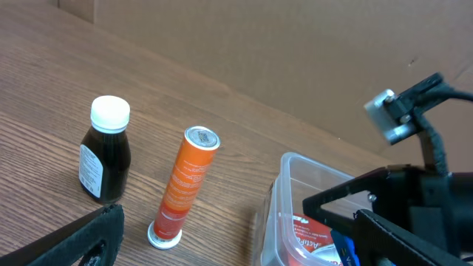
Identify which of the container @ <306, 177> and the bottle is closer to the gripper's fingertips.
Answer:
bottle
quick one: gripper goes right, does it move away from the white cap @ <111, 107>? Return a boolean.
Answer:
True
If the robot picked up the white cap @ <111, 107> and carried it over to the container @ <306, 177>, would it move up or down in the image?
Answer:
down
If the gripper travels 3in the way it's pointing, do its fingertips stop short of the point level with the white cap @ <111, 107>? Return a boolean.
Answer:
True
